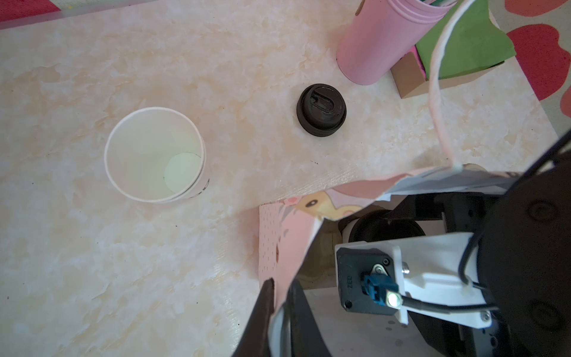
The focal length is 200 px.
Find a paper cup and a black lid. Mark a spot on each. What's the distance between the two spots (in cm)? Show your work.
Paper cup: pixel (157, 170), depth ≈ 27.0 cm
Black lid: pixel (322, 109), depth ≈ 34.3 cm
Offset across the image ≈ 25.7 cm
Depth offset = 34.3 − 27.0 = 7.3 cm
Distance = √(offset across the image² + depth offset²) = √(25.7² + 7.3²) = 26.7 cm
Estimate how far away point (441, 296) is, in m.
0.12
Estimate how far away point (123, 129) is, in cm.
19.6
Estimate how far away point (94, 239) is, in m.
0.28
